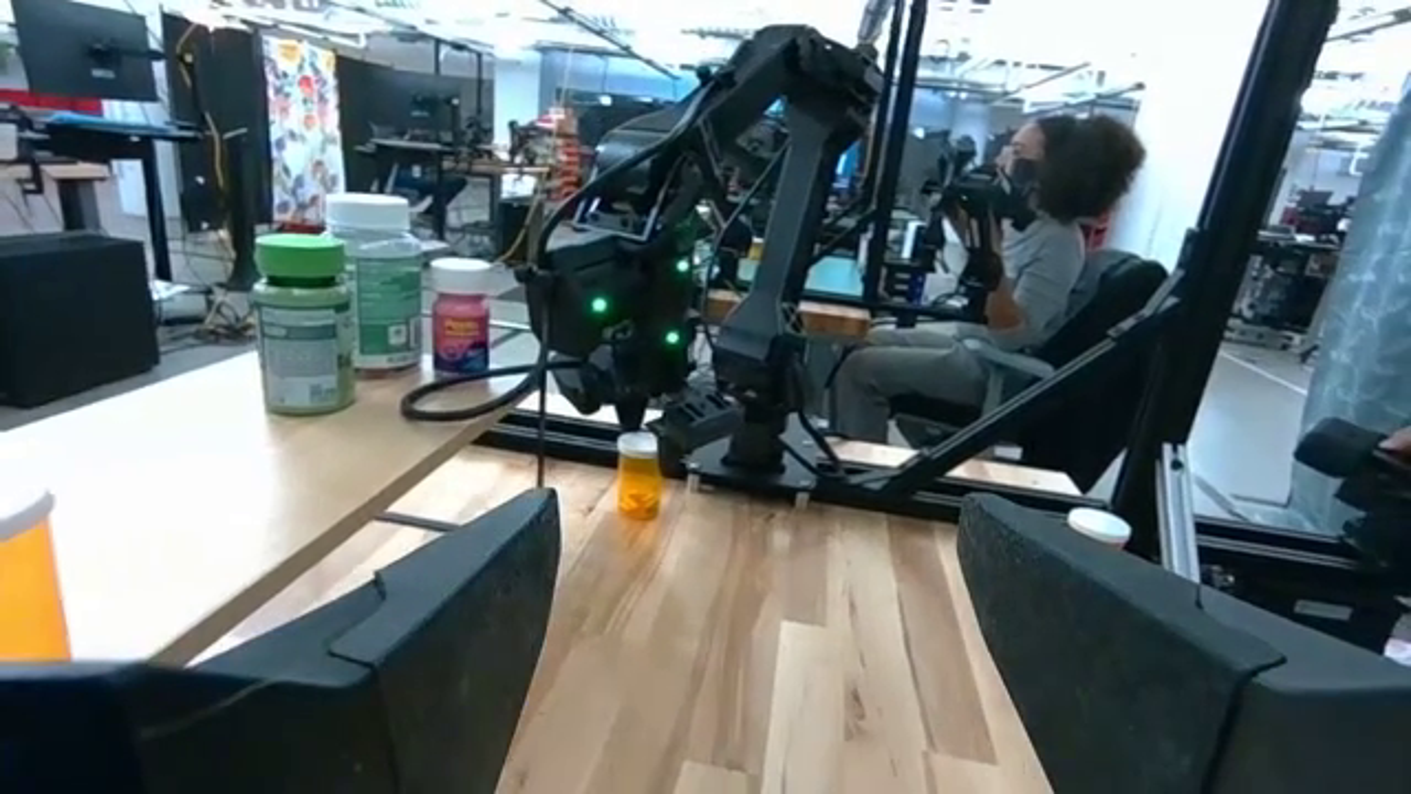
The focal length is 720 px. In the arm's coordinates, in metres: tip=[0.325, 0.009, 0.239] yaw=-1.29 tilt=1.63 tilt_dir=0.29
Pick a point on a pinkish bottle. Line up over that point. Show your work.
Pinkish bottle: at (459, 316)
Going straight down, the gripper lands: below the image
Offset right in the image ~ -0.177 m
Offset up in the image ~ 0.378 m
Image right, in the arm's axes = (cos(yaw), sin(yaw)) = (cos(-1.29), sin(-1.29)) = (0.277, -0.961)
Image up, in the arm's axes = (-sin(yaw), cos(yaw)) = (0.961, 0.277)
Move = offset right * image right + offset up * image up = -0.177 * (0.277, -0.961) + 0.378 * (0.961, 0.277) = (0.314, 0.275) m
Target = tip + move = (0.325, 0.009) + (0.314, 0.275) = (0.639, 0.284) m
Distance to move = sqrt(0.314**2 + 0.275**2) = 0.417 m
Lined up before moving (within 0.02 m)? 0.417 >= 0.02, so no
